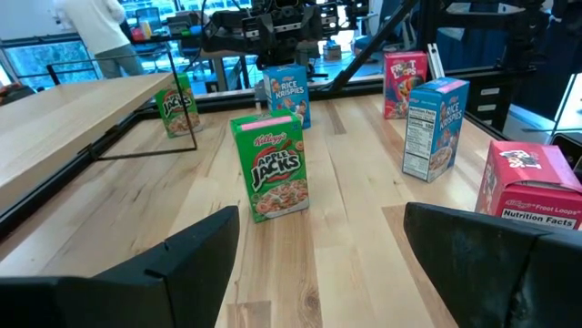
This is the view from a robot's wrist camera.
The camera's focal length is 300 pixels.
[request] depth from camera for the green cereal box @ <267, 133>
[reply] 31.2 cm
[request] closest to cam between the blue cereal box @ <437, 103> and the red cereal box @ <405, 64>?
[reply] the blue cereal box
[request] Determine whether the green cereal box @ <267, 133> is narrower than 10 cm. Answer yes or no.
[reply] yes
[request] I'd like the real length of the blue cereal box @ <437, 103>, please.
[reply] 13.3 cm
